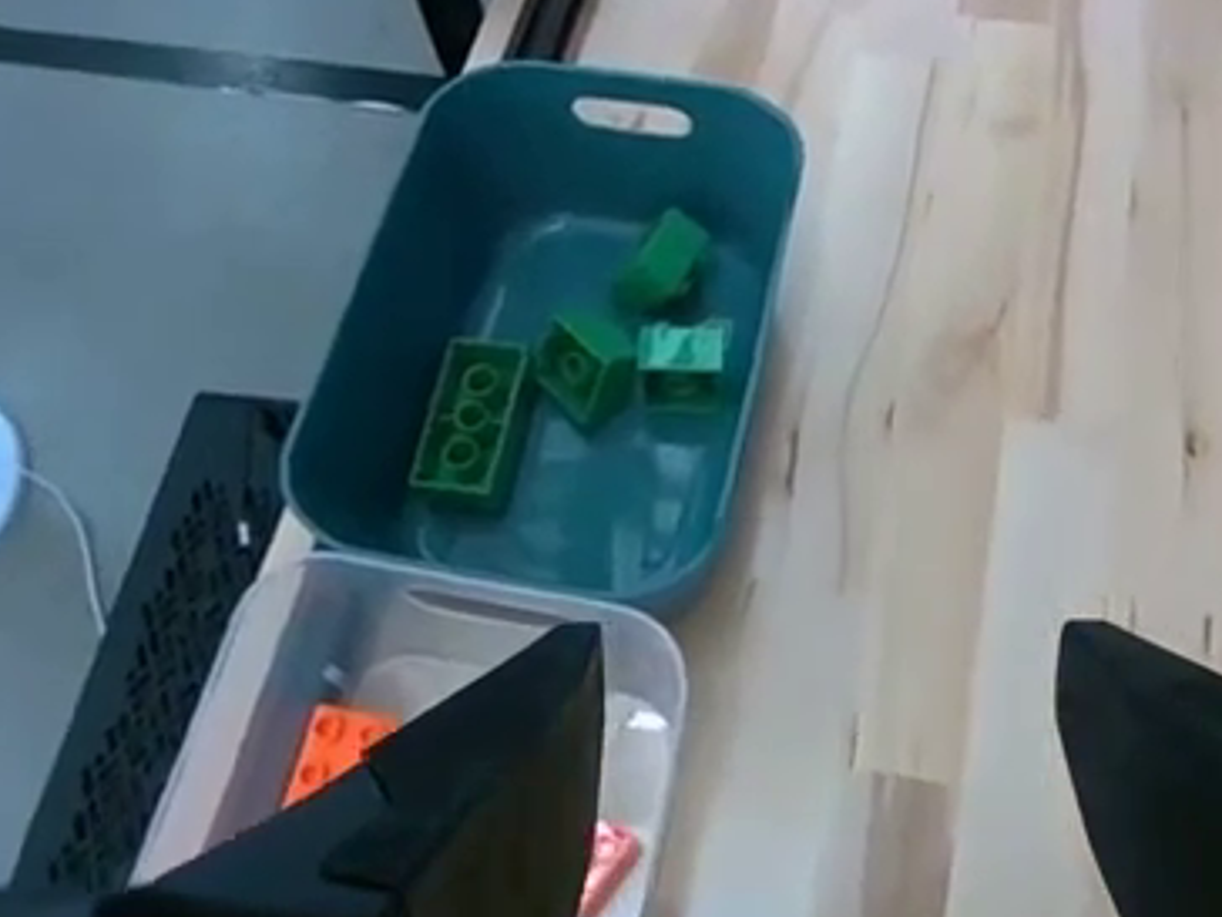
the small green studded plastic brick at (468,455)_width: 1.5 inches
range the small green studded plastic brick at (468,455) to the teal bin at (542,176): 5.0 inches
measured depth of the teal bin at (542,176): 18.0 inches
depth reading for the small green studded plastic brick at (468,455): 16.6 inches
